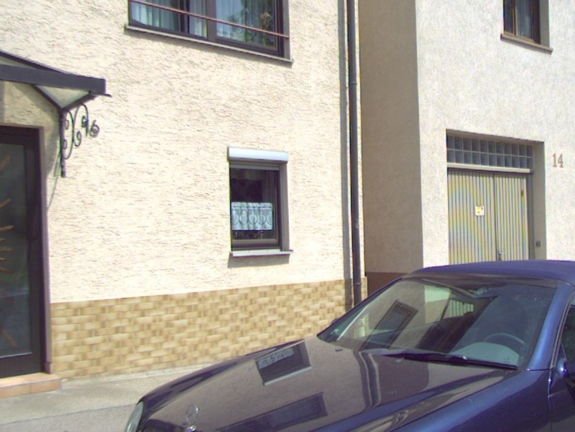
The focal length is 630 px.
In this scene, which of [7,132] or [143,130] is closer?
[7,132]

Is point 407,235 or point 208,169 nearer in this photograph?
point 208,169

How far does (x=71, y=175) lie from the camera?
5822 mm

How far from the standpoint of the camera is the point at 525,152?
10326 millimetres

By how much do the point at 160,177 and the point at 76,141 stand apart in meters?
0.86

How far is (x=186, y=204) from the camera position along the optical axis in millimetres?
6508

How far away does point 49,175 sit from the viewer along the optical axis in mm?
5723

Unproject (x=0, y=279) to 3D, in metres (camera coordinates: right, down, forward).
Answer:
(-2.44, 0.53, 5.57)

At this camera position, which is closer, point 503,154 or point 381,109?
point 381,109

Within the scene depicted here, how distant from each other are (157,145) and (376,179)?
152 inches

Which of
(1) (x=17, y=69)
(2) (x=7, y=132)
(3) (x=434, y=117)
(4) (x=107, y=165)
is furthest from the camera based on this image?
(3) (x=434, y=117)

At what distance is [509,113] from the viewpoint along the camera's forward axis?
9.71 m

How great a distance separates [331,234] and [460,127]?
286 centimetres

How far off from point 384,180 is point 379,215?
1.61 feet

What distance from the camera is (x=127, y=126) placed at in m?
6.18

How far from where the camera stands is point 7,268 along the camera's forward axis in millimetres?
5558

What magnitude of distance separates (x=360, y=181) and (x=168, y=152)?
3.84 meters

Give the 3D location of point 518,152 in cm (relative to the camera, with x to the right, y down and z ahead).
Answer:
(381, -100, 1015)

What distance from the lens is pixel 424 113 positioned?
338 inches

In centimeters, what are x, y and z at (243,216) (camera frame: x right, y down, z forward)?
(-48, 1, 709)

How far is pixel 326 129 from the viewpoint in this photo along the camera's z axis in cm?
765

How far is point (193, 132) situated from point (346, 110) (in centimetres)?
213

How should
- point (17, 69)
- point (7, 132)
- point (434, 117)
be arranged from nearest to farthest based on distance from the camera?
point (17, 69) < point (7, 132) < point (434, 117)
